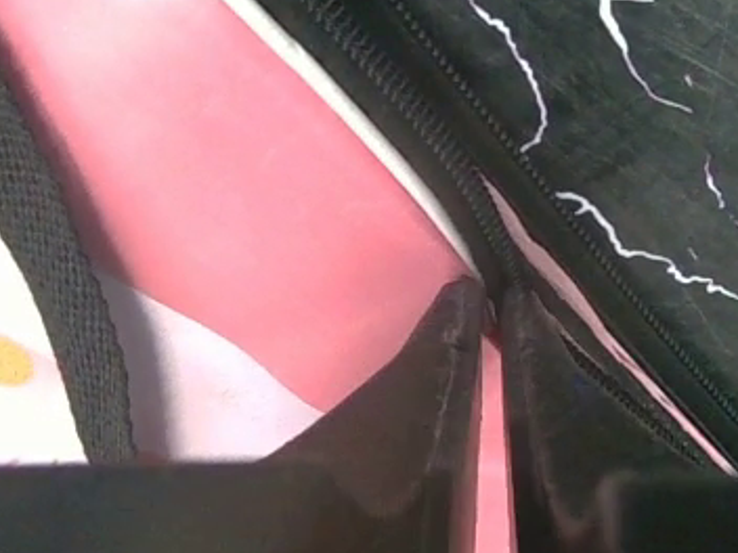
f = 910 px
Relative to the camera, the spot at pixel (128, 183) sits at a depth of 6 in.
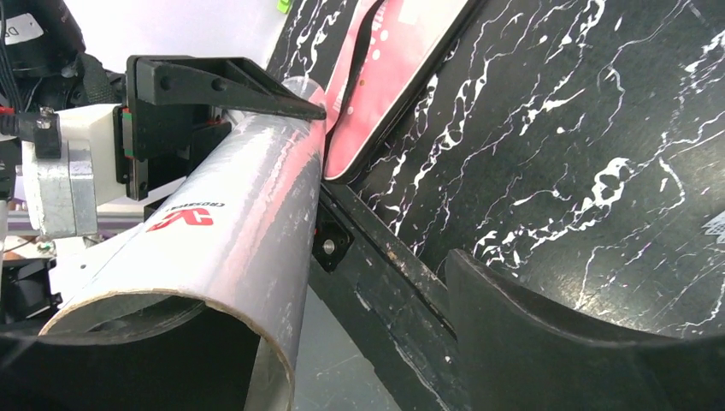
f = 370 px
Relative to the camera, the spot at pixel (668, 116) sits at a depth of 11 in.
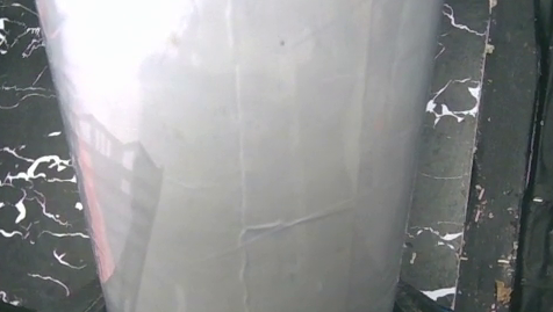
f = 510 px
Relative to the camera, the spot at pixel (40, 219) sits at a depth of 14 in.
